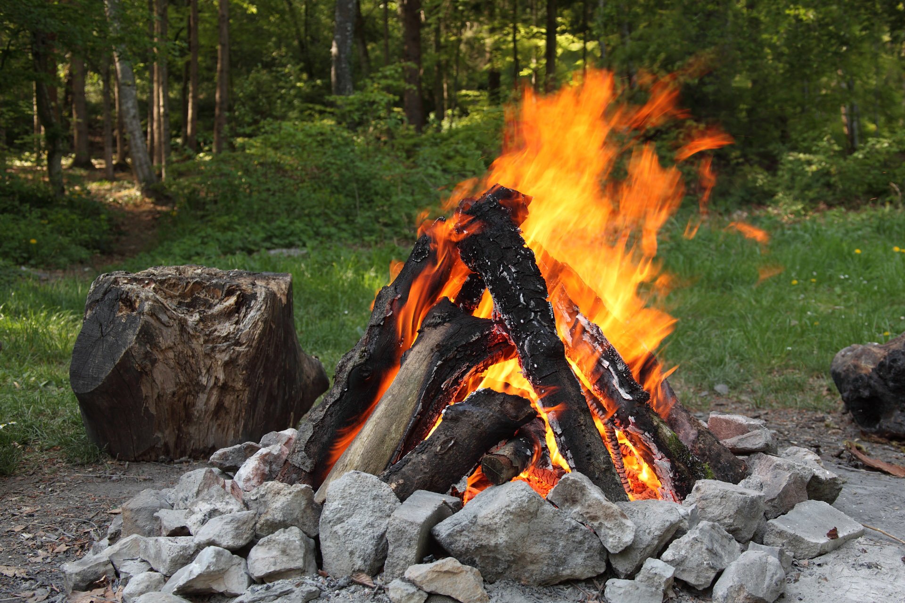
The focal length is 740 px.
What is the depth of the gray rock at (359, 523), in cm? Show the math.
Edges: (353, 470), (353, 574)
Actual size: about 34.6 cm
Apparent size = 574 - 470 = 104 px
Depth = focal length * actual size / apparent size = 740 * 34.6 / 104 = 246.2 cm
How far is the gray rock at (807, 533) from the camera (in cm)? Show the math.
Edges: (763, 543), (863, 528)
Actual size: about 36.4 cm
Apparent size = sqrt((863 - 763)^2 + (543 - 528)^2) = 101 px
Depth = focal length * actual size / apparent size = 740 * 36.4 / 101 = 266.7 cm
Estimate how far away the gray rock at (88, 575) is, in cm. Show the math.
Edges: (64, 583), (112, 565)
Actual size: about 17.3 cm
Apparent size = sqrt((112 - 64)^2 + (583 - 565)^2) = 51 px
Depth = focal length * actual size / apparent size = 740 * 17.3 / 51 = 251.0 cm
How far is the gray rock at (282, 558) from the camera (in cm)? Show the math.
Edges: (246, 557), (315, 557)
Actual size: about 22.2 cm
Apparent size = 315 - 246 = 69 px
Depth = focal length * actual size / apparent size = 740 * 22.2 / 69 = 238.1 cm
